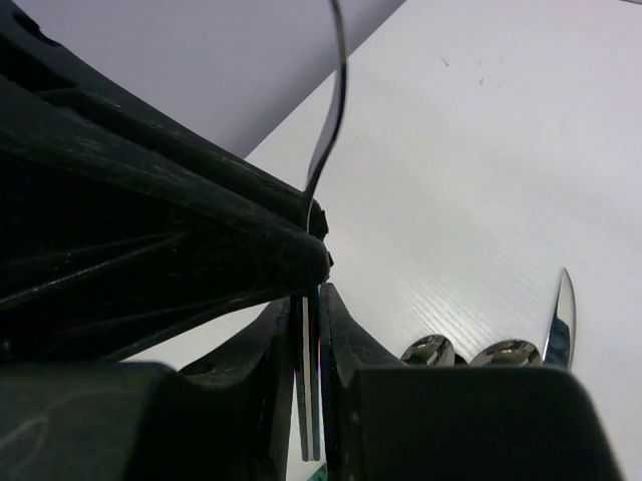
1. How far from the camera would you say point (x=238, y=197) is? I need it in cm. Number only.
9.1
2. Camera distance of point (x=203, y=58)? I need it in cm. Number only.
44.1
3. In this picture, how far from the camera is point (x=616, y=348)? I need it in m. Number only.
0.260
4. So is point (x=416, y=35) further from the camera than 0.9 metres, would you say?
No.
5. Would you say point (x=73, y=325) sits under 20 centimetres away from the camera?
Yes.
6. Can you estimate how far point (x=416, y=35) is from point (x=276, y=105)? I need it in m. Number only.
0.194
